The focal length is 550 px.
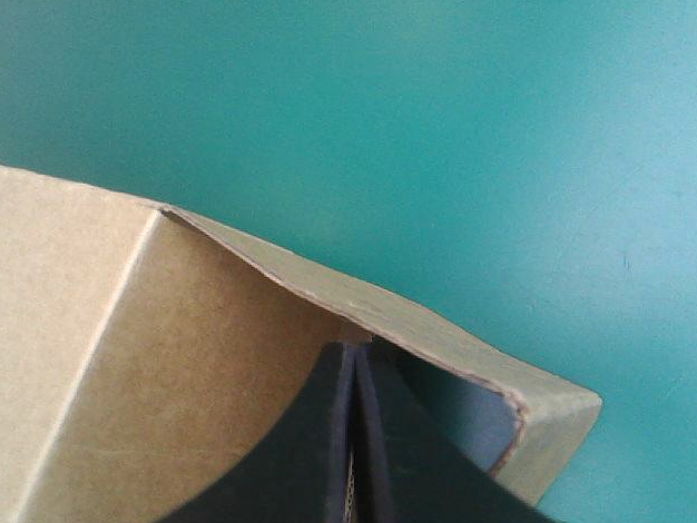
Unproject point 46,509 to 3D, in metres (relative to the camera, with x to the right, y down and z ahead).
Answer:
(-0.076, 0.063, 0.143)

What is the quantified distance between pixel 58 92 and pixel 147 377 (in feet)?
1.317

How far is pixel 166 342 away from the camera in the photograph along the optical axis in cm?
16.1

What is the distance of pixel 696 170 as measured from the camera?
244 millimetres

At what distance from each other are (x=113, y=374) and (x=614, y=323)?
21.1 cm

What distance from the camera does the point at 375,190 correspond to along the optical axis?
31.6 cm

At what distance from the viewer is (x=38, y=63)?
0.484m

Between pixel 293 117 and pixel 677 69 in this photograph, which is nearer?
pixel 677 69

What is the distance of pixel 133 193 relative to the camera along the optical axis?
16.07 inches

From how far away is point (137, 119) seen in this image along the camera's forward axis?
416 millimetres

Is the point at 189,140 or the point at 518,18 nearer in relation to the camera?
the point at 518,18

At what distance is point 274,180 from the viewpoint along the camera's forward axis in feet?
1.149

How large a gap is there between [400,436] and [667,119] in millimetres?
235

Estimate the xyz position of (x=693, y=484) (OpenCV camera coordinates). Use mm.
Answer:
(143, 92, 234)

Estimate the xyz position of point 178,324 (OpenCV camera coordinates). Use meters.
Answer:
(-0.050, 0.018, 0.163)

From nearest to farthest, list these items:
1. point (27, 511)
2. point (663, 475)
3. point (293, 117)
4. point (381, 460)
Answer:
point (381, 460), point (27, 511), point (663, 475), point (293, 117)

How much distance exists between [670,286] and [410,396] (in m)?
0.198

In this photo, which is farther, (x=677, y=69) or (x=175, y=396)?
(x=677, y=69)

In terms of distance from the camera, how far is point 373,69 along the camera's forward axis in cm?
32.5

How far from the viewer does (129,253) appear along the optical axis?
0.480ft

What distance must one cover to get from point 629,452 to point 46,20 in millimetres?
549

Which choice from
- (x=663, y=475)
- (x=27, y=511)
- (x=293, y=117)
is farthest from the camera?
(x=293, y=117)

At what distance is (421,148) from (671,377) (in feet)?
0.535
